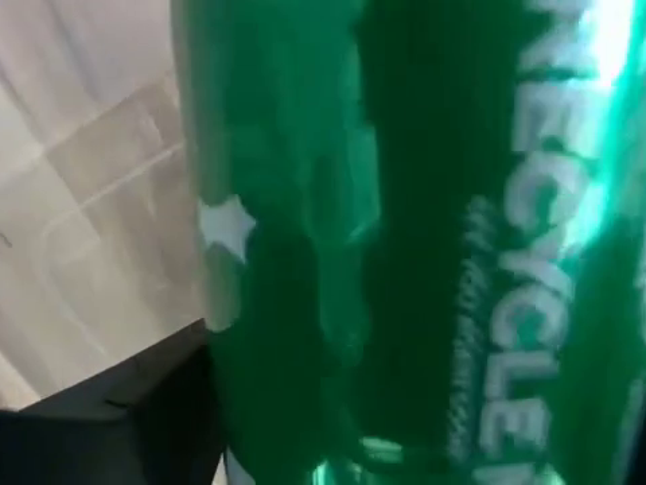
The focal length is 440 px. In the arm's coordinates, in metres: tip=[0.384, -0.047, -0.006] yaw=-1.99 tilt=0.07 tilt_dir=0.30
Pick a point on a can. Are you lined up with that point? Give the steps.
Can: at (423, 202)
Where the gripper would land: (391, 318)
Offset right in the picture ≈ 0.001 m
Offset up in the picture ≈ 0.039 m
Picture right, in the arm's axes = (cos(yaw), sin(yaw)) = (cos(-1.99), sin(-1.99)) = (-0.407, -0.913)
Picture up, in the arm's axes = (-sin(yaw), cos(yaw)) = (0.913, -0.407)
Move = offset right · picture right + offset up · picture up = 0.001 · (-0.407, -0.913) + 0.039 · (0.913, -0.407) = (0.035, -0.017) m
Target = tip + move = (0.384, -0.047) + (0.035, -0.017) = (0.419, -0.064) m
Distance to move = √(0.035² + (-0.017)²) = 0.039 m
Lined up (within 0.02 m)? 0.039 ≥ 0.02, so no
